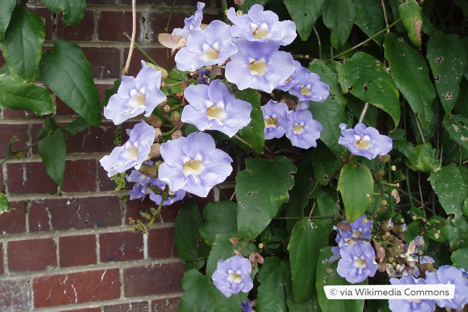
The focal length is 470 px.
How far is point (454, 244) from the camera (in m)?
0.865
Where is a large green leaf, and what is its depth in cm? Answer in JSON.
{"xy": [411, 76], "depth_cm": 83.7}
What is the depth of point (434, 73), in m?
0.869
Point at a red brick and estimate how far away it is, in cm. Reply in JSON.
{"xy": [74, 214], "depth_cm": 93.0}
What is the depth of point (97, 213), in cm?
93.8
